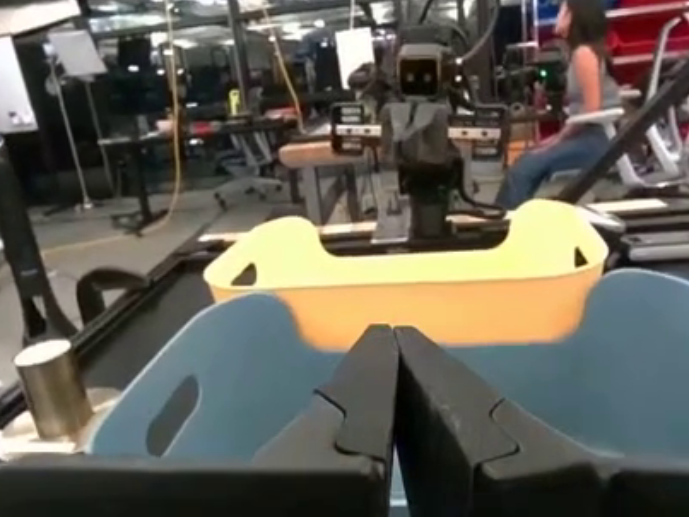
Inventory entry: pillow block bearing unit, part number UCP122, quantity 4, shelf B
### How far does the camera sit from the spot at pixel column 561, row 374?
0.35 meters

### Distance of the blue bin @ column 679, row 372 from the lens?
0.30 meters

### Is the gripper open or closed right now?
The gripper is closed.

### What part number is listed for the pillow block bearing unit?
The part number is UCP122.

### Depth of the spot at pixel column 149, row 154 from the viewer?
4.52 meters

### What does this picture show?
It shows a dark gripper in front of a blue bin and a yellow-orange bin, with robotic equipment and a seated person in the background.

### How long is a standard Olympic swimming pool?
An Olympic swimming pool is 50 metres long.

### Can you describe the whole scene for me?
A black gripper reaches toward a blue bin, with a yellow-orange bin just behind it on a dark work surface. Beyond the bins stands a piece of robotic equipment with cables, and a person in a sleeveless top and jeans sits to the right. The room looks like a lab or workshop, with desks, chairs and large windows in the background.

